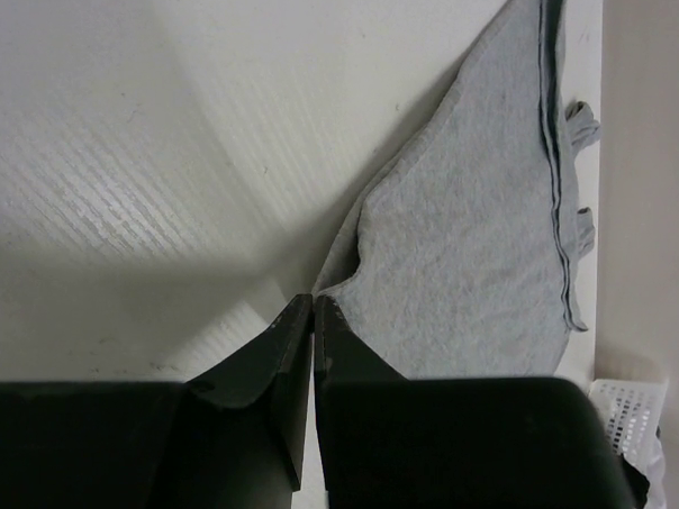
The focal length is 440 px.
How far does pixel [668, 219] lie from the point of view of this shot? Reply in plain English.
Pixel [668, 219] appears at a camera distance of 557 mm.
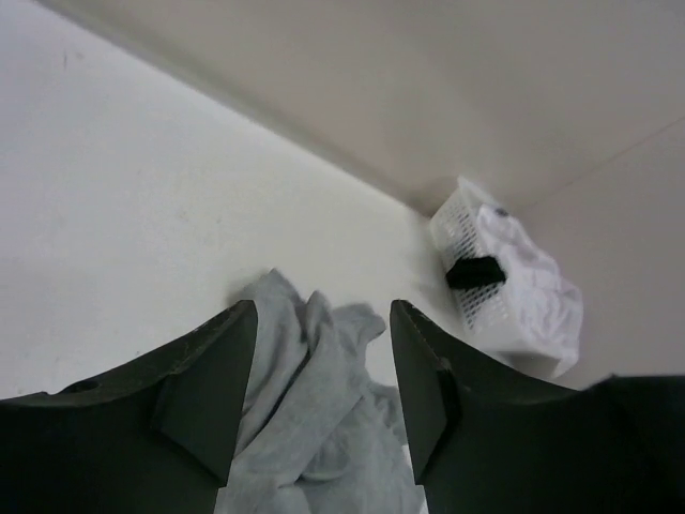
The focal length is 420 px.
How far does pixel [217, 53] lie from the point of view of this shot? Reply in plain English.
Pixel [217, 53] appears at a camera distance of 529 mm.
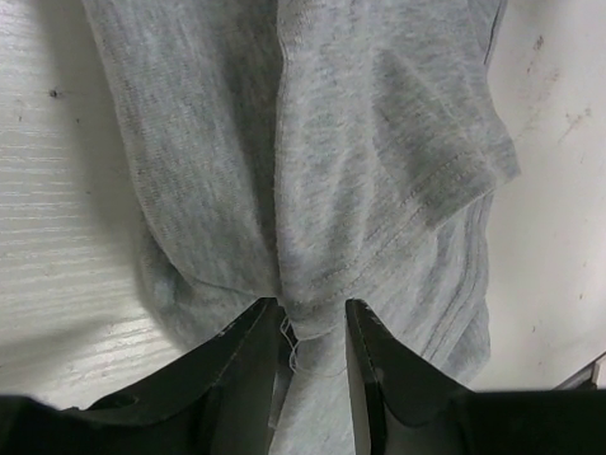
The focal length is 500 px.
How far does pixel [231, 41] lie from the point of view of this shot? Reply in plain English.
Pixel [231, 41] appears at a camera distance of 149 mm.
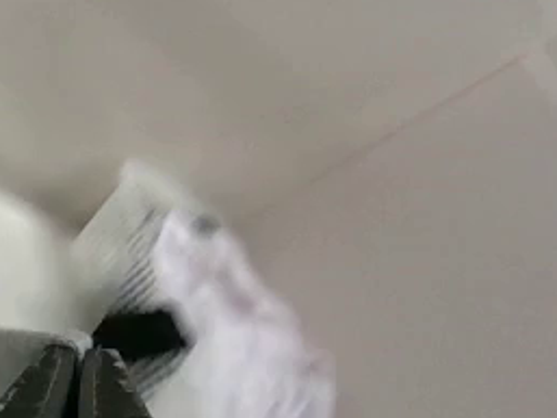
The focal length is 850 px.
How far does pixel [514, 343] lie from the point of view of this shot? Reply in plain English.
Pixel [514, 343] appears at a camera distance of 902 mm.
